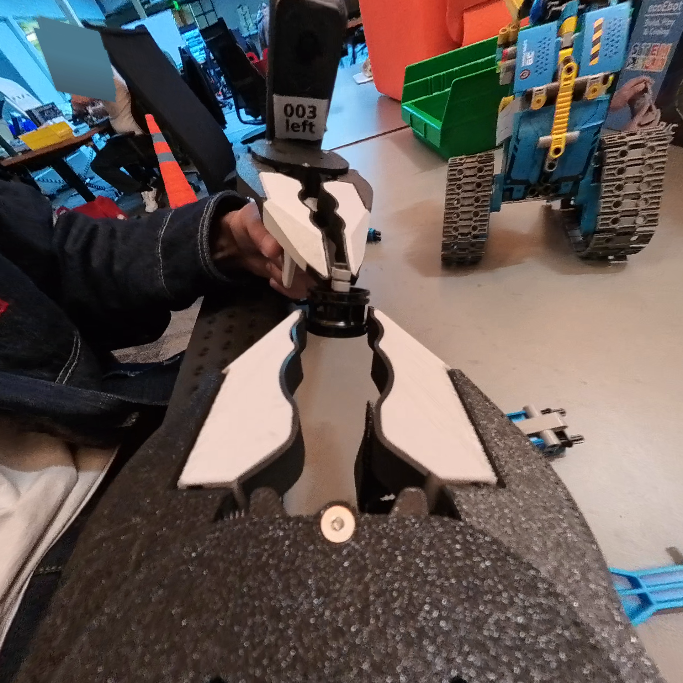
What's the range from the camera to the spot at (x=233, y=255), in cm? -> Roughly 28.8 centimetres
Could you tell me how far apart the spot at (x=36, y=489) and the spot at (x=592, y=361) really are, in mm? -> Roughly 442 millimetres
